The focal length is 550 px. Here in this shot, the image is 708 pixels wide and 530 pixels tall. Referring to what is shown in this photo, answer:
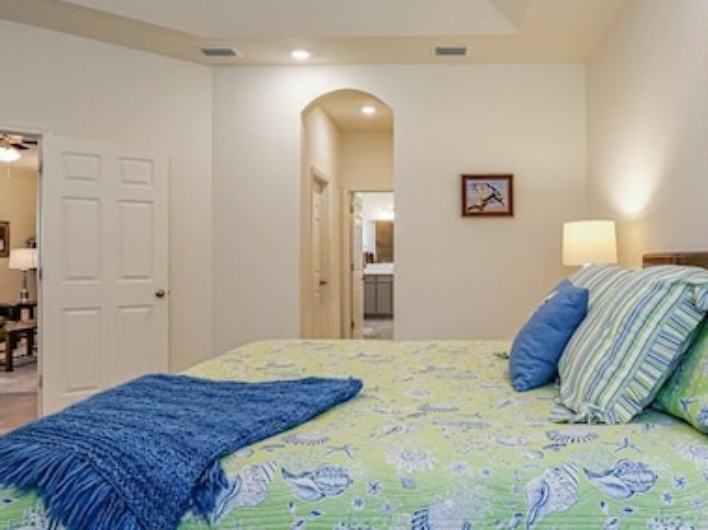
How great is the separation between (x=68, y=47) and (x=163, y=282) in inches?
70.1

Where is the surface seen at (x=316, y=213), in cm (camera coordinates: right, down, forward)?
(-32, -49, 552)

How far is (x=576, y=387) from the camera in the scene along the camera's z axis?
56.5 inches

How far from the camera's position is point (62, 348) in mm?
4282

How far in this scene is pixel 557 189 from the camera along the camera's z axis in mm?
4201

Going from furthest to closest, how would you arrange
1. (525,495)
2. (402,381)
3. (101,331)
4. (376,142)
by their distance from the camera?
(376,142) → (101,331) → (402,381) → (525,495)

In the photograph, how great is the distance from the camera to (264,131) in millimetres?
4668

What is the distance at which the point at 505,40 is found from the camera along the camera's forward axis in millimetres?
3798

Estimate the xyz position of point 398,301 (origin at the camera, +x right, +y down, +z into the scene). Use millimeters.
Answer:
(387, 298, 4440)

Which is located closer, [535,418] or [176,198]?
[535,418]

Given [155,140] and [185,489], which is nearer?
[185,489]

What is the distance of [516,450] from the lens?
113 centimetres

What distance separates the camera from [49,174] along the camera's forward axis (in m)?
4.29

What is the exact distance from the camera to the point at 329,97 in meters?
4.87

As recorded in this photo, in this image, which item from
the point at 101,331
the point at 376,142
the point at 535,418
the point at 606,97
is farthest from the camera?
the point at 376,142

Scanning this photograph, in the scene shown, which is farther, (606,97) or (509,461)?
(606,97)

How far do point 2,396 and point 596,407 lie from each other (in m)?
5.58

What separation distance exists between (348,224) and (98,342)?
328 centimetres

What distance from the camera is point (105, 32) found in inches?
167

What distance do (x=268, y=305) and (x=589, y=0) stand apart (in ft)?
10.5

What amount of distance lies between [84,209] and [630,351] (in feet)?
13.4

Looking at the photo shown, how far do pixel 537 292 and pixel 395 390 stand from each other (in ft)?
9.16

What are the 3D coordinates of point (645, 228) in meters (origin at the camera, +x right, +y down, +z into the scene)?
(1.68, -0.21, 2.96)
